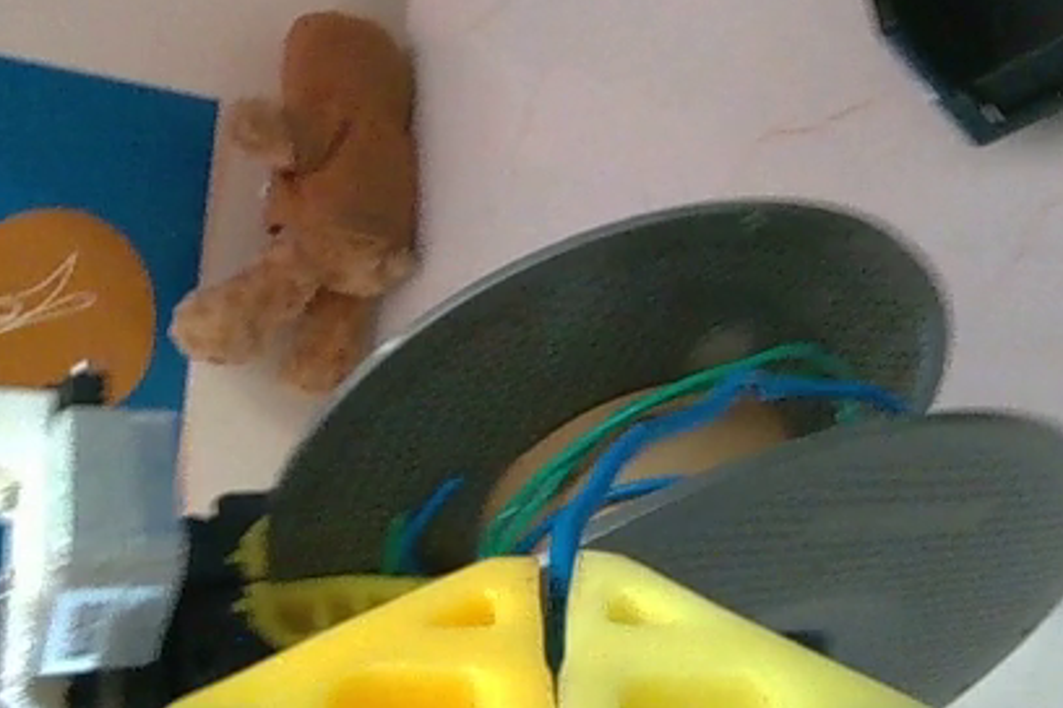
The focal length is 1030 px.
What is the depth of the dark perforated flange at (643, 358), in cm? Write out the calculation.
Real size ≈ 16.4 cm
Edge pixels: (283, 479), (920, 266)
Apparent size = √((920 − 283)² + (479 − 266)²) = 672 px
Distance from the camera = focal length × real size / apparent size = 1030 × 16.4 / 672 = 25.1 cm
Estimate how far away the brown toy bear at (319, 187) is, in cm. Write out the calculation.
Real size ≈ 24.8 cm
Edge pixels: (285, 324), (362, 22)
Apparent size = √((362 − 285)² + (324 − 22)²) = 312 px
Distance from the camera = focal length × real size / apparent size = 1030 × 24.8 / 312 = 81.9 cm
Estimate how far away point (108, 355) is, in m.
0.784
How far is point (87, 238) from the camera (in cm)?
77.6
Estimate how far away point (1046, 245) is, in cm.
41.5
